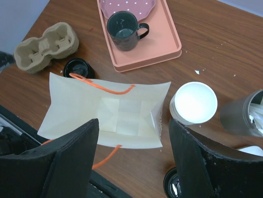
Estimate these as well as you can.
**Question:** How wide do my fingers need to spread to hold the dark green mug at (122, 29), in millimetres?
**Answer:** About 106 millimeters.

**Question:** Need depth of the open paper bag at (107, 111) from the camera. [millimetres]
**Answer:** The open paper bag at (107, 111) sits about 535 millimeters away.

